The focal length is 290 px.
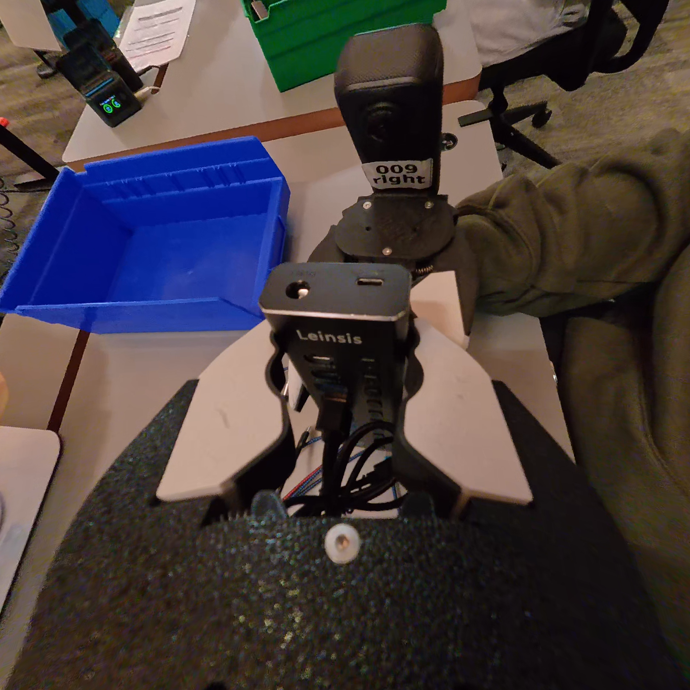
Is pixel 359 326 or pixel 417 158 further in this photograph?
pixel 417 158

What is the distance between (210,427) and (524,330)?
321 mm

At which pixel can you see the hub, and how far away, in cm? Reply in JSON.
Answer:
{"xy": [337, 324], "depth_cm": 9.5}

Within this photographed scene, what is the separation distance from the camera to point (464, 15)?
477mm

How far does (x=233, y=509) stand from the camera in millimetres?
64

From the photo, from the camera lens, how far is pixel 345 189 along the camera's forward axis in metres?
0.416

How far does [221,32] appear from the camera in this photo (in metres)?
0.607

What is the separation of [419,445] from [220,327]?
34.0 cm

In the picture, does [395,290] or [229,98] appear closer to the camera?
[395,290]

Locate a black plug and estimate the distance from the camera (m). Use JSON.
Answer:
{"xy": [333, 410], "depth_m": 0.139}

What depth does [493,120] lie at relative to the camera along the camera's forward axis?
1.041m

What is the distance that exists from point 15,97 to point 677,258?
409.4 cm

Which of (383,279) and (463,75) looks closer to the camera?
(383,279)

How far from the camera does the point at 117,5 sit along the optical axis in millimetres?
2536

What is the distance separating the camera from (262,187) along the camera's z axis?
38.5cm

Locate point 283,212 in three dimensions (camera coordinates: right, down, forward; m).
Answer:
(-0.079, -0.172, 0.375)

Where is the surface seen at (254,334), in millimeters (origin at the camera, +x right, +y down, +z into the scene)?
(-35, -4, 111)

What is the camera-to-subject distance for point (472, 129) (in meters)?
0.409

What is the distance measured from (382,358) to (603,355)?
0.291 metres
